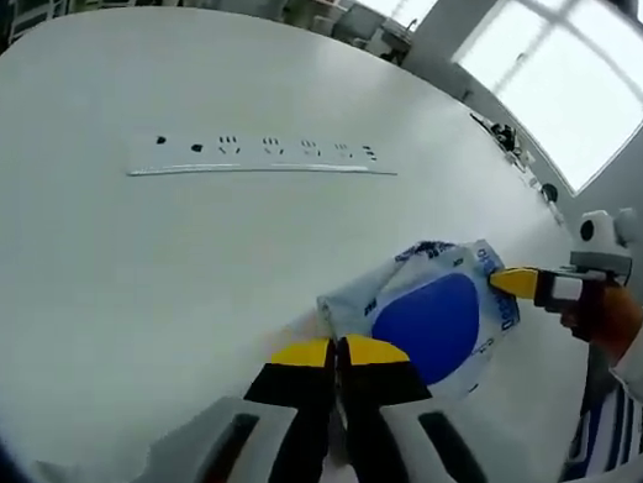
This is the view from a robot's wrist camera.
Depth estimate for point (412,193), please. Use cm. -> That's 29.8 centimetres.
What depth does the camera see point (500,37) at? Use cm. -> The depth is 139.4 centimetres.
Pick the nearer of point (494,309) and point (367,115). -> The nearer one is point (494,309).
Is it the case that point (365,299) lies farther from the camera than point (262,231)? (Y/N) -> N
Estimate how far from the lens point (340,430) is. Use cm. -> Looks like 12.3 centimetres.
